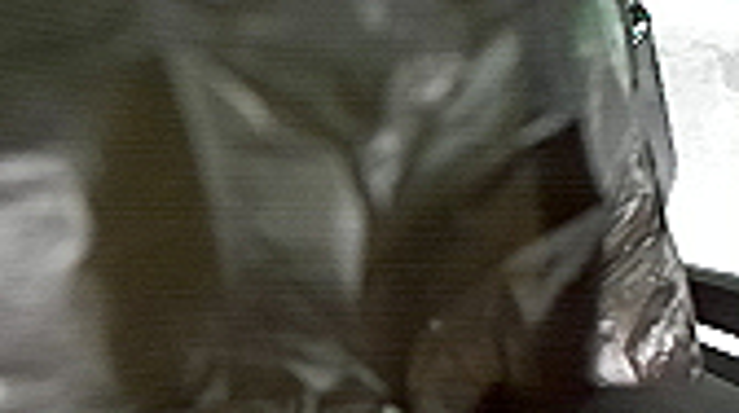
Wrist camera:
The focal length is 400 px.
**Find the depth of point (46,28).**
About 9.9 centimeters.

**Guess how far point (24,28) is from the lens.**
Estimated at 9.8 centimeters.

